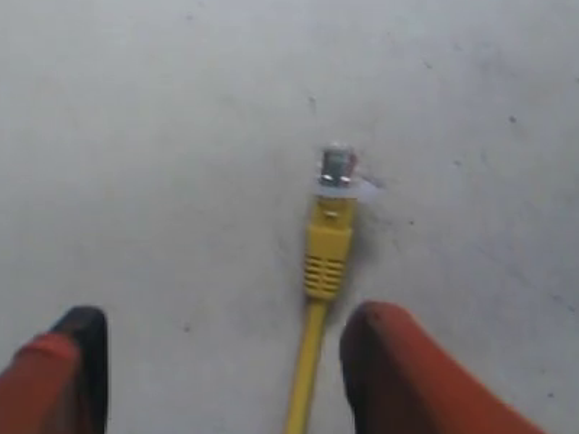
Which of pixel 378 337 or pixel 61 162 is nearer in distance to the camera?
pixel 378 337

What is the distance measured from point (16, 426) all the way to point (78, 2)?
0.153m

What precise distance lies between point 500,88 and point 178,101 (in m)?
0.088

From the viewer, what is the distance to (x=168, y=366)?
196 mm

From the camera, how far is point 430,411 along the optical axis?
0.089 meters

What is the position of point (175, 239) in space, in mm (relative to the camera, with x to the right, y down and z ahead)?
(-32, 6, 198)

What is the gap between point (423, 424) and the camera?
0.091 metres

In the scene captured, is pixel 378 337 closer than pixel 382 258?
Yes

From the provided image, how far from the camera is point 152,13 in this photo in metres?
0.201

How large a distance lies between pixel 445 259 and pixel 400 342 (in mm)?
92

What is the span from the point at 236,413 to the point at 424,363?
0.106 m

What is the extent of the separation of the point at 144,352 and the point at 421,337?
0.357 feet

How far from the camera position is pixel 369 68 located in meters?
0.197

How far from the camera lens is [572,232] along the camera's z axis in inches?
7.57

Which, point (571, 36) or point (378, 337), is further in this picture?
point (571, 36)

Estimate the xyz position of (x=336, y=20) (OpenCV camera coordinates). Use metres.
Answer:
(0.013, -0.055, 0.197)

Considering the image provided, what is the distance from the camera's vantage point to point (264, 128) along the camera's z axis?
0.648ft

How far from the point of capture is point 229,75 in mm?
199

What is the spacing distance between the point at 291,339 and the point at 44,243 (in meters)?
0.075

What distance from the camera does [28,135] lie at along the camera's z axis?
20.2cm

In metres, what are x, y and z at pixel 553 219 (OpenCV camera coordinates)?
(0.068, 0.000, 0.193)
